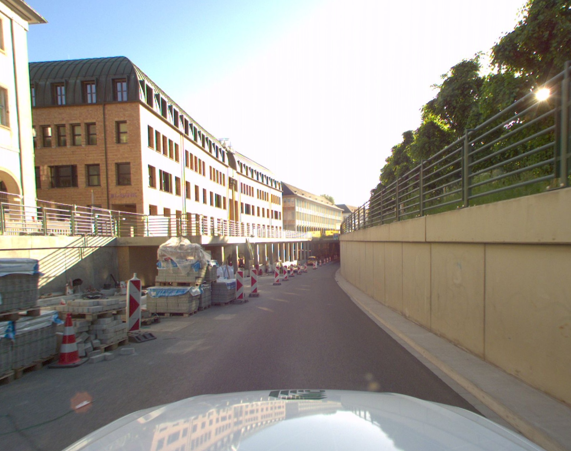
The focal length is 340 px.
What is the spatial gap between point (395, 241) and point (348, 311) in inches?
105

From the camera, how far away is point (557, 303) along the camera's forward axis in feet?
10.7

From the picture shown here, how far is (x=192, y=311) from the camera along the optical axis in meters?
9.73

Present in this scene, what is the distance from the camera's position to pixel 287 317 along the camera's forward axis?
9.13 m

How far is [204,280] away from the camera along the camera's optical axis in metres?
11.1

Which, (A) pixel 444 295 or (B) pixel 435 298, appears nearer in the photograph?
(A) pixel 444 295

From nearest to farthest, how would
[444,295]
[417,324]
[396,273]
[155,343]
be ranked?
[444,295]
[155,343]
[417,324]
[396,273]

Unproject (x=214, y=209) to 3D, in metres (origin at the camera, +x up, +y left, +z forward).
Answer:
(2.23, 10.76, 53.07)

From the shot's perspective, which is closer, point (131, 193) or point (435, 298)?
point (435, 298)

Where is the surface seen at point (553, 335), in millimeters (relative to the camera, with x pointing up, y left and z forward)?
(-1084, -2661, 3270)

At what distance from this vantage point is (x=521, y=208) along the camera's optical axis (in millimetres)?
3720

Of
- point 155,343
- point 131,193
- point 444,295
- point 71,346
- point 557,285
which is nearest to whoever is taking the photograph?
point 557,285

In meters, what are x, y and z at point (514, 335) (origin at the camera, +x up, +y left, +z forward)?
(-1.28, -2.70, 3.88)

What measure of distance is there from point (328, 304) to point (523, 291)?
8.37 m

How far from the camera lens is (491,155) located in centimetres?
462

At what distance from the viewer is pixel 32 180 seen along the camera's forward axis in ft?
68.6

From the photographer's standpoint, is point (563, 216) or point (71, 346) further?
point (71, 346)

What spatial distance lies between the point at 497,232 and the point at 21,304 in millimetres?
6263

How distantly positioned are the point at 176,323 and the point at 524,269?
287 inches

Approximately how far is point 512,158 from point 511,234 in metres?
0.96

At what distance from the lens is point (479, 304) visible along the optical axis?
184 inches

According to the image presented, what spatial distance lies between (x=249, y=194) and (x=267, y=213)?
1061cm

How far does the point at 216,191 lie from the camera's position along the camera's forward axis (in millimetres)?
53956
